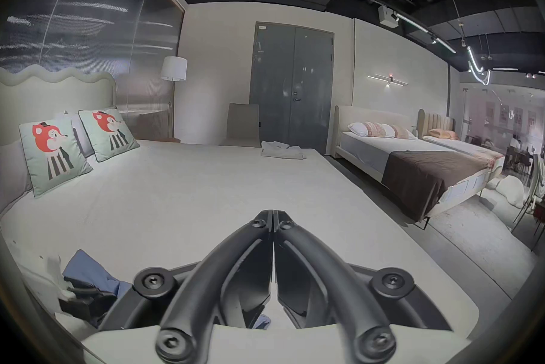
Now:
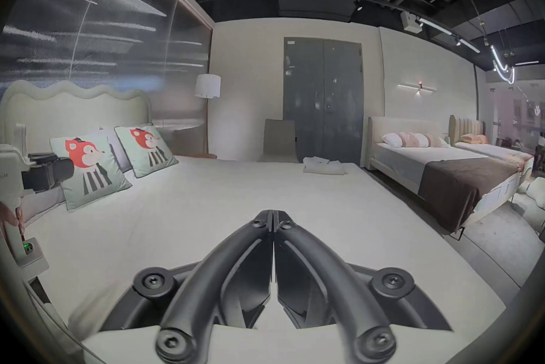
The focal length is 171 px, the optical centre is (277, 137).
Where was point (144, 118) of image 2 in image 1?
[108, 102]
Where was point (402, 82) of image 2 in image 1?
[372, 74]
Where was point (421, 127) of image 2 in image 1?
[389, 118]
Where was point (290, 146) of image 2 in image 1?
[253, 131]
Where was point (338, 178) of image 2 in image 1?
[296, 163]
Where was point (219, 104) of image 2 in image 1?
[186, 88]
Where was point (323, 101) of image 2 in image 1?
[291, 88]
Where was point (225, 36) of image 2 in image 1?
[197, 19]
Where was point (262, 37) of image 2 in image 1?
[234, 21]
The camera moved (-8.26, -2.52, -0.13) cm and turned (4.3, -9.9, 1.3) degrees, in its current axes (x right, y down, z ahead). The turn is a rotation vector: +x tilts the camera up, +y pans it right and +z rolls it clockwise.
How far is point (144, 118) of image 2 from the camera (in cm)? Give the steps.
Same point in image 1: (108, 102)
Lens distortion: too large to triangulate
Depth by eye ≈ 136.2 cm
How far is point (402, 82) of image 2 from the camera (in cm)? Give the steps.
Same point in image 1: (372, 74)
Lens distortion: too large to triangulate
Depth by eye ≈ 265.7 cm
